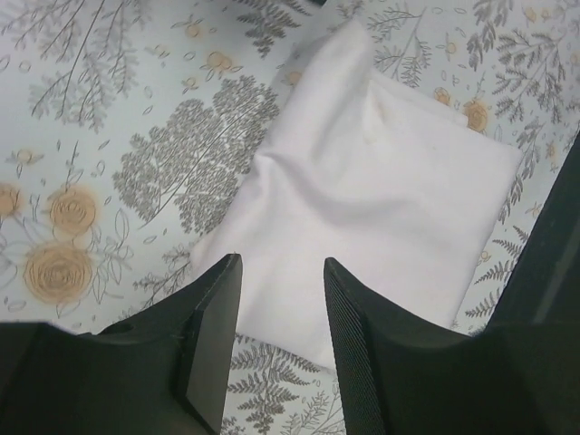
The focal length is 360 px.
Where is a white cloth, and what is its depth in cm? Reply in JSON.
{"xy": [373, 181], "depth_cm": 25.2}
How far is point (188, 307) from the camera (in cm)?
8.9
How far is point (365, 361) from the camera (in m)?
0.07
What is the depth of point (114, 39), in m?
0.23
